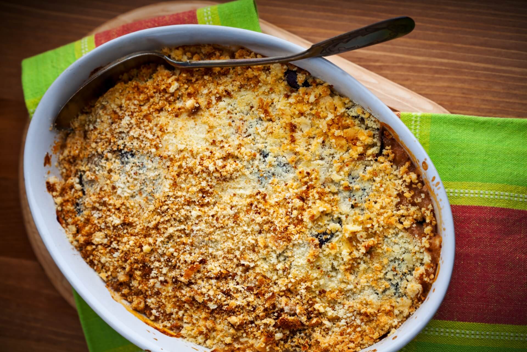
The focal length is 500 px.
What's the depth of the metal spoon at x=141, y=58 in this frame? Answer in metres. 0.321 m
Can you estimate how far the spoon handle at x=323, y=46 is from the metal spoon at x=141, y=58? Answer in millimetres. 117 mm
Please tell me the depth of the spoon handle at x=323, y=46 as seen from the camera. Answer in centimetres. 28.9 cm
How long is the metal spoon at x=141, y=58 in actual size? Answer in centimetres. 22.2 cm
